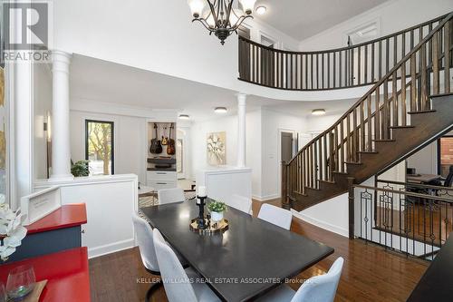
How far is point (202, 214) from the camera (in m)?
1.861
